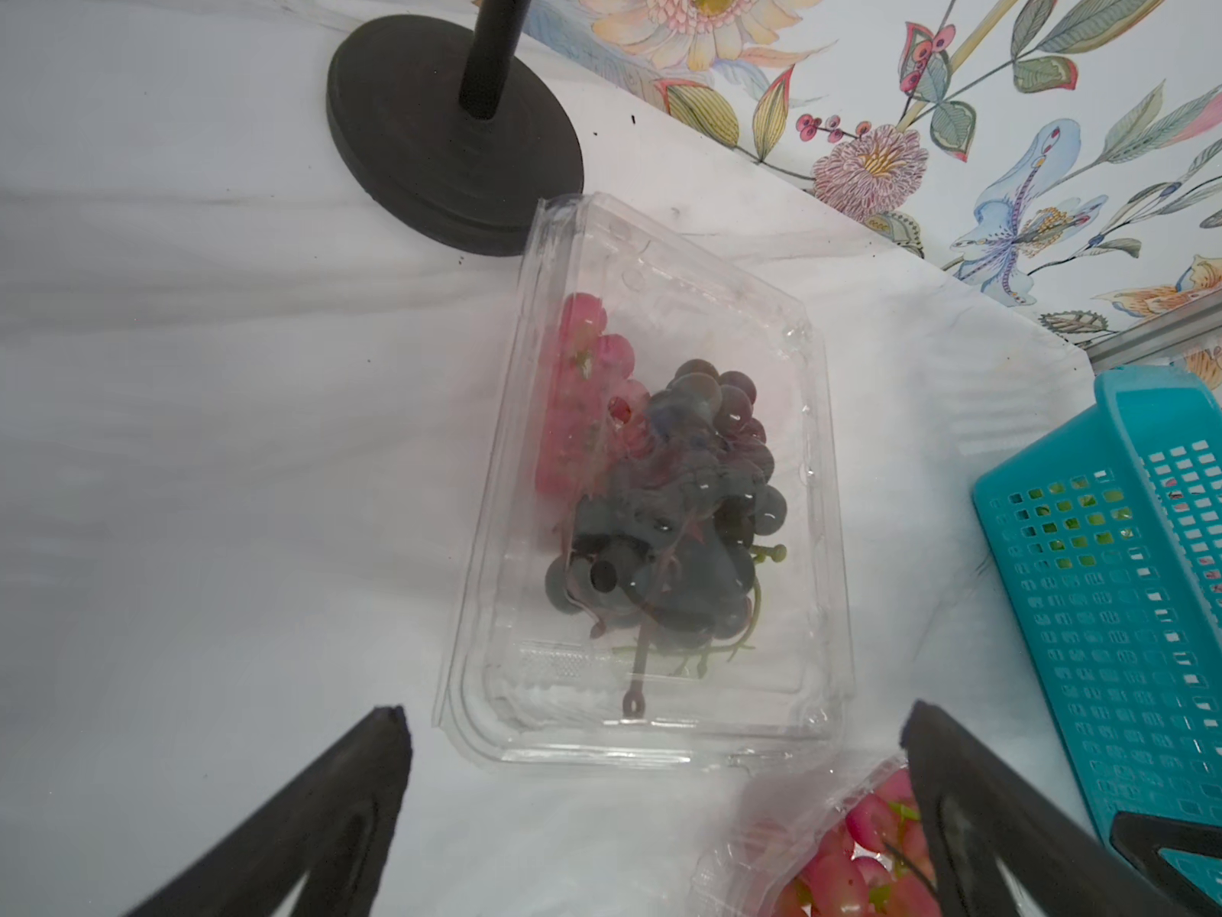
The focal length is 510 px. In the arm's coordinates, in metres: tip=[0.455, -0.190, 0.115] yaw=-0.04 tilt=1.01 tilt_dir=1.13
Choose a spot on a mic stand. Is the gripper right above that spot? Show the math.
Mic stand: at (447, 135)
Going straight down, the gripper lands at: (504, 719)
Error right in the picture ≈ -0.055 m
Error up in the picture ≈ 0.208 m
Picture right, in the arm's axes = (cos(yaw), sin(yaw)) = (cos(-0.04), sin(-0.04)) = (0.999, -0.040)
Picture up, in the arm's axes = (-sin(yaw), cos(yaw)) = (0.040, 0.999)
Move = error right × picture right + error up × picture up = -0.055 × (0.999, -0.040) + 0.208 × (0.040, 0.999) = (-0.047, 0.210) m
Goal = tip + move = (0.455, -0.190) + (-0.047, 0.210) = (0.408, 0.020) m
Distance to move = √((-0.047)² + 0.210²) = 0.215 m
Lined up (within 0.02 m)? 0.215 ≥ 0.02, so no
